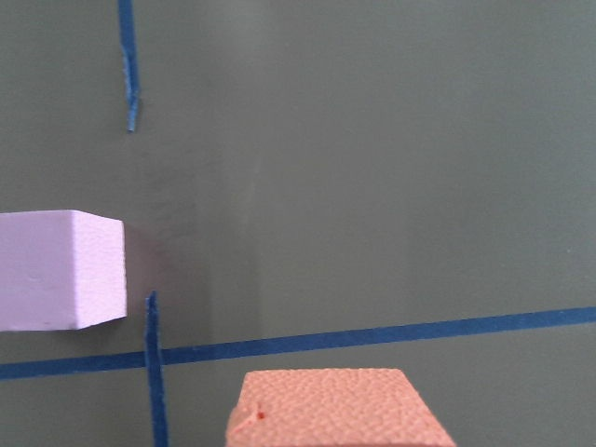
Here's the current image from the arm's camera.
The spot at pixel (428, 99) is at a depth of 28.3cm.
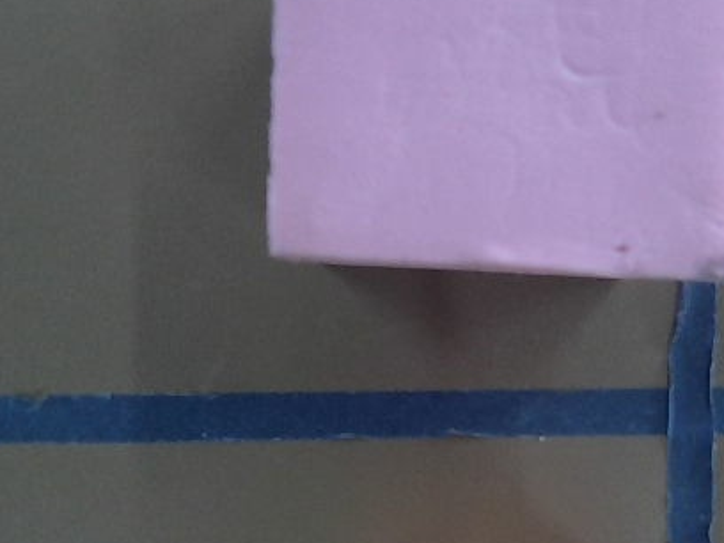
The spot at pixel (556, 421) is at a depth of 16.5cm.
